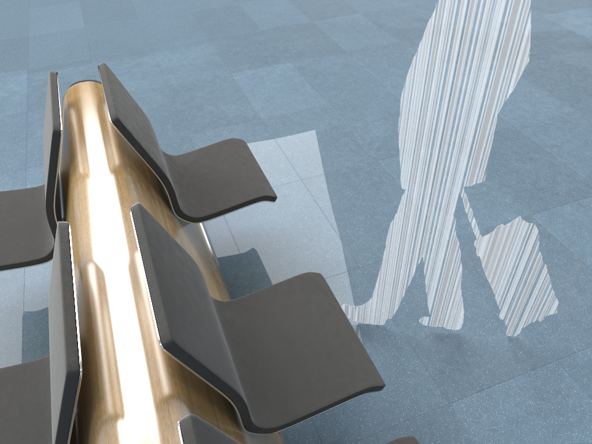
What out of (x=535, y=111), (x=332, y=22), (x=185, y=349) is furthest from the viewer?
(x=332, y=22)

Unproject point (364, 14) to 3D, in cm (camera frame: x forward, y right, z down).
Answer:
(483, 64, -195)

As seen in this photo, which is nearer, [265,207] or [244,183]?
[244,183]

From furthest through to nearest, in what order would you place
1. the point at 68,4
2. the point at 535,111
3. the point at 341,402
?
1. the point at 68,4
2. the point at 535,111
3. the point at 341,402

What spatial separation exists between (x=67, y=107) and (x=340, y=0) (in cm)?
378

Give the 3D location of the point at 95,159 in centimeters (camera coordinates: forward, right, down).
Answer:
(173, -68, -21)

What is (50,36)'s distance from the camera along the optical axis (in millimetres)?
4590

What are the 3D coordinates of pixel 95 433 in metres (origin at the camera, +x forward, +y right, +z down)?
(1.07, -0.42, 0.44)

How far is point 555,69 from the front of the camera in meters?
3.89

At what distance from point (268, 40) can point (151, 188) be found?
2.88 m

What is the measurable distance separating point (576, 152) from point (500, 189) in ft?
2.12

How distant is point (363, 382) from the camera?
1502 millimetres

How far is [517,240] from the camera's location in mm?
1757

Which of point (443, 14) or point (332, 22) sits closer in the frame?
point (443, 14)

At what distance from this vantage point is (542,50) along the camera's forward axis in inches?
163

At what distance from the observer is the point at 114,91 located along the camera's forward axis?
192 centimetres

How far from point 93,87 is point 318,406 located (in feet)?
5.12

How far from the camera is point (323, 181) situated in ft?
9.55

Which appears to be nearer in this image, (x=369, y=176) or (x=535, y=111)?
(x=369, y=176)

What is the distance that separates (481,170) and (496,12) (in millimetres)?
483

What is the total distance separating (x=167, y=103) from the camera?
3630mm

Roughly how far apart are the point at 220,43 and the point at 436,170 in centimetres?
330

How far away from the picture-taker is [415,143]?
1.55m
